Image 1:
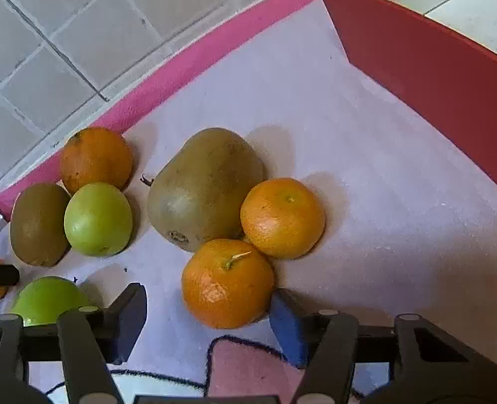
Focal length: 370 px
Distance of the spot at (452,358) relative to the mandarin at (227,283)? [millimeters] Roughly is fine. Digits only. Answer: 99
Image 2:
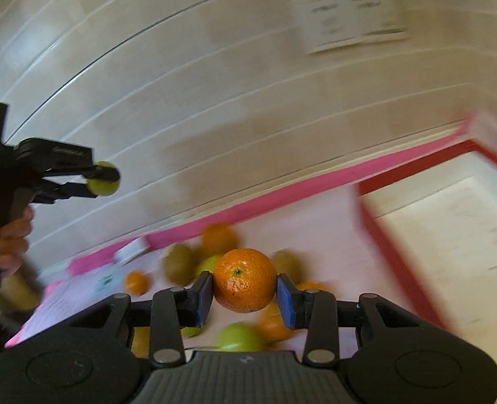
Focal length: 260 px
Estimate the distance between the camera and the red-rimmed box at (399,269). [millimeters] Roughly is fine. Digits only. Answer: 214
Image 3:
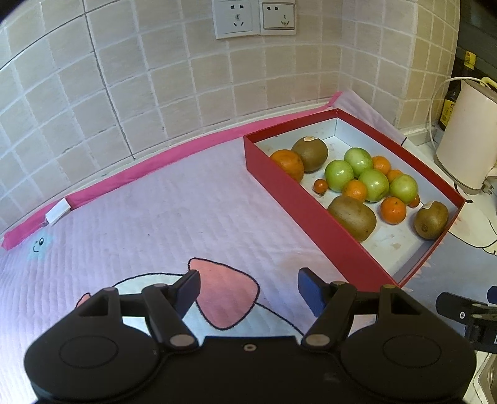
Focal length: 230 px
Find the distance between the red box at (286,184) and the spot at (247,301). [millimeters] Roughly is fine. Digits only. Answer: 153
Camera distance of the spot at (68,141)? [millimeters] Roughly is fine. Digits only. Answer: 314
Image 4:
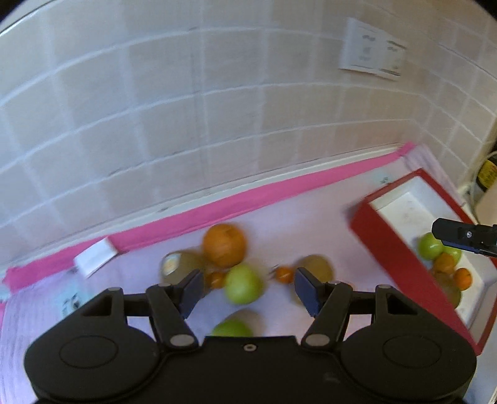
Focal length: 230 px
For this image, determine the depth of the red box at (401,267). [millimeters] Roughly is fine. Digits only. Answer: 272
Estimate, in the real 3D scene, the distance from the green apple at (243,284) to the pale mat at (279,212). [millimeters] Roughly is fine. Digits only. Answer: 147
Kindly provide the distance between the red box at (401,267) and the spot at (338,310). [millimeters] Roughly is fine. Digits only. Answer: 269
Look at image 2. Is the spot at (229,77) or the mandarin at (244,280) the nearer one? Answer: mandarin at (244,280)
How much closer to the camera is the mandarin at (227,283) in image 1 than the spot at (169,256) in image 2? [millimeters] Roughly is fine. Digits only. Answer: 210
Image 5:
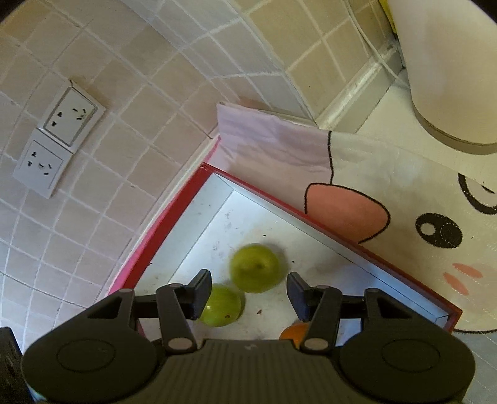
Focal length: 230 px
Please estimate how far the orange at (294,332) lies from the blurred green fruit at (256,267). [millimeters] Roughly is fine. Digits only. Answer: 70
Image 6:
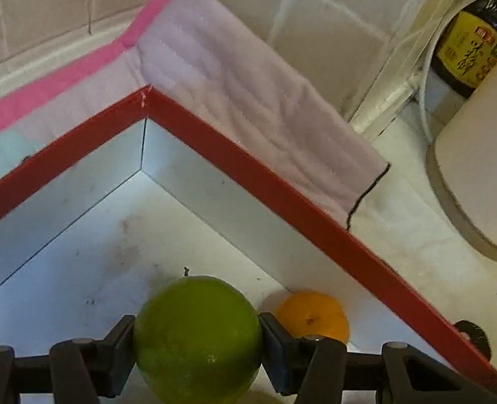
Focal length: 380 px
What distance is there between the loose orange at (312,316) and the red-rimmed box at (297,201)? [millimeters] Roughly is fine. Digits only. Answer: 55
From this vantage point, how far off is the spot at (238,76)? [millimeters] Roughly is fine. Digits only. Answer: 239
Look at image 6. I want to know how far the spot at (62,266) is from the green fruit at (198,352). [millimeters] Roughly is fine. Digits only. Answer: 108
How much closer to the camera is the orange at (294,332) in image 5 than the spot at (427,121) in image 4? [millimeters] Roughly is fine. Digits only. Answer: 241
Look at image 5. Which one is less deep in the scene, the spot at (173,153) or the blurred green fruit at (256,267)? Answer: blurred green fruit at (256,267)
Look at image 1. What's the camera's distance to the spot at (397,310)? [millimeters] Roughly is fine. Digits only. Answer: 137
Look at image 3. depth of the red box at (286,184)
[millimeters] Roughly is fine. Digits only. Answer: 296
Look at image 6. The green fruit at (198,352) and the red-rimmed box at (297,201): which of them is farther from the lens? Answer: red-rimmed box
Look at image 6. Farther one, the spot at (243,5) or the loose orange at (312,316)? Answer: spot at (243,5)
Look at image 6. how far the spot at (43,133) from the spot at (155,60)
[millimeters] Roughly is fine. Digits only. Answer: 90
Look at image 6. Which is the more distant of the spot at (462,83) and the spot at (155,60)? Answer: spot at (462,83)
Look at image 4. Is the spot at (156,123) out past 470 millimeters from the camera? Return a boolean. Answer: false
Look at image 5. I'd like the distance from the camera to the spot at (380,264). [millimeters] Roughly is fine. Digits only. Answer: 127
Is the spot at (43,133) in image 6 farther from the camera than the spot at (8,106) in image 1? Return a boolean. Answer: false
